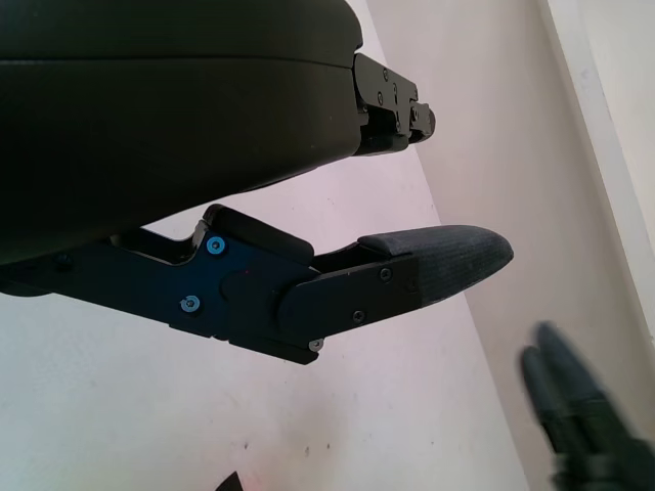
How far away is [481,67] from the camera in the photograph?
0.487 metres

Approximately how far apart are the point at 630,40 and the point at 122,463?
62.4cm

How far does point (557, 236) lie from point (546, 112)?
15.1 cm

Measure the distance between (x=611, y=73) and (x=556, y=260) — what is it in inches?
9.22

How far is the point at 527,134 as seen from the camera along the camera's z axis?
48.0 centimetres

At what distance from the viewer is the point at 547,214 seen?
49.1 centimetres

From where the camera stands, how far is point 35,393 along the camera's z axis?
0.488 ft

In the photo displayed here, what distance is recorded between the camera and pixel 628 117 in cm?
48.1

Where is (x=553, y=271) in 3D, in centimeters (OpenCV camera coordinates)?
(28.5, 3.8, 50.3)

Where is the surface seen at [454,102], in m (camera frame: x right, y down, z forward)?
(0.165, -0.179, 0.516)

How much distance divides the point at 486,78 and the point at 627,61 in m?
0.162

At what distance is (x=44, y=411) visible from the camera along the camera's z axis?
0.490ft

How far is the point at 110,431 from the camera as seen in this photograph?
0.166m

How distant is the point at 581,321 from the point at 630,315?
0.169 feet

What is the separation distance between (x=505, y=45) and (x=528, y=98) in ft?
0.223

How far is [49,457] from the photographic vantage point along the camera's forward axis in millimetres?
146

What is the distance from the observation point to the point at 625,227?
458 mm

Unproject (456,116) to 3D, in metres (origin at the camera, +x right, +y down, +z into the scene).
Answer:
(0.168, -0.162, 0.517)
